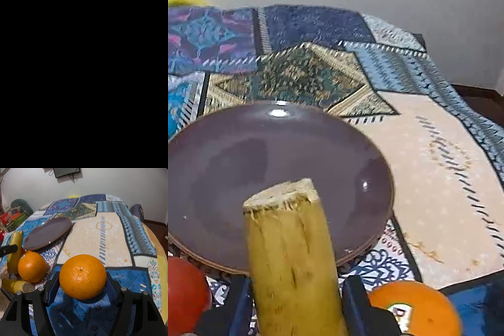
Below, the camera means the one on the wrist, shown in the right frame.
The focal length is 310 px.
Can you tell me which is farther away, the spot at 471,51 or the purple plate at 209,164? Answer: Farther: the spot at 471,51
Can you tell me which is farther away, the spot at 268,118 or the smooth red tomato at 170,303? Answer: Farther: the spot at 268,118
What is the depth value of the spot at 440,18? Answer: 150.9 centimeters, roughly.
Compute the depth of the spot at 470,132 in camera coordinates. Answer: About 38.1 centimeters from the camera.
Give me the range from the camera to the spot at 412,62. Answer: 52.4 centimeters.
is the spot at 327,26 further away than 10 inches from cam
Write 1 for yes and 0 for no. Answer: 1
